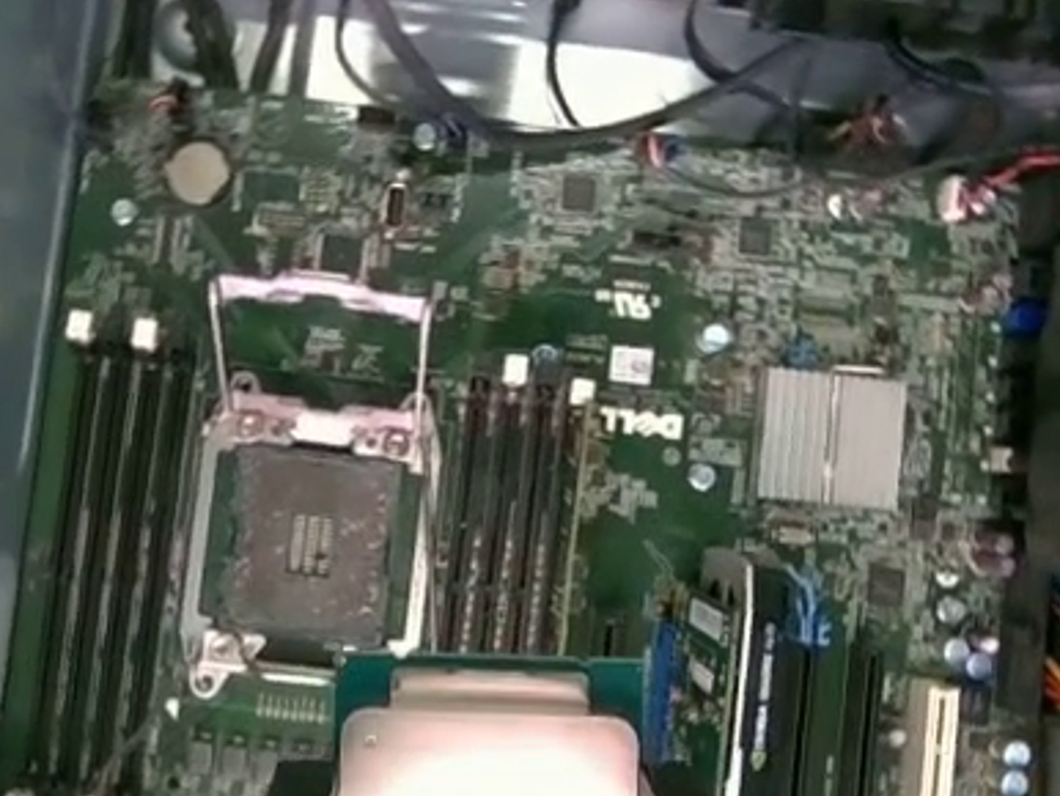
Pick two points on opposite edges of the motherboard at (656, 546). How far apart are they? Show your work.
Real span ≈ 30.7 cm
Opposite edges: (35, 494), (1006, 576)
Apparent span = √((1006 − 35)² + (576 − 494)²) = 974 px
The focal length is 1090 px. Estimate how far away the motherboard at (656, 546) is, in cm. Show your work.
Depth = focal length × real span / apparent span = 1090 × 30.7 / 974 = 34.4 cm
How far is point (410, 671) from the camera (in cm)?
15.6
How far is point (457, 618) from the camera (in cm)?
34.0
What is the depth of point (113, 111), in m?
0.357
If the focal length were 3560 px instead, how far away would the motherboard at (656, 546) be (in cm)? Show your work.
Depth = focal length × real span / apparent span = 3560 × 30.7 / 974 = 112.2 cm
